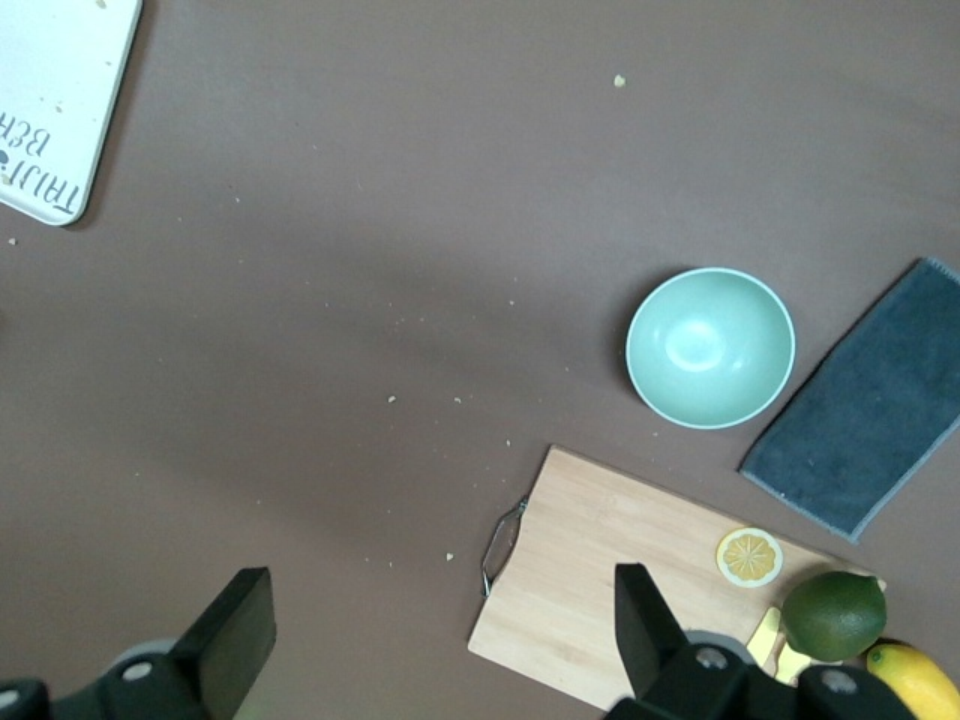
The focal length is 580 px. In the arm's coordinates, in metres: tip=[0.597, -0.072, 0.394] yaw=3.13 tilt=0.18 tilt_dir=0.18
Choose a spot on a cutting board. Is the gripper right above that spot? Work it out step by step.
Cutting board: pixel (594, 518)
Going straight down, the gripper lands at: (540, 363)
Error right in the picture ≈ 0.054 m
Error up in the picture ≈ -0.147 m
Picture right, in the arm's axes = (cos(yaw), sin(yaw)) = (cos(3.13), sin(3.13)) = (-1.000, 0.012)
Picture up, in the arm's axes = (-sin(yaw), cos(yaw)) = (-0.012, -1.000)
Move = error right × picture right + error up × picture up = 0.054 × (-1.000, 0.012) + (-0.147) × (-0.012, -1.000) = (-0.052, 0.148) m
New position = tip + move = (0.597, -0.072) + (-0.052, 0.148) = (0.545, 0.076) m
Length of the move = √((-0.052)² + 0.148²) = 0.157 m
Lined up (within 0.02 m)? 0.157 ≥ 0.02, so no
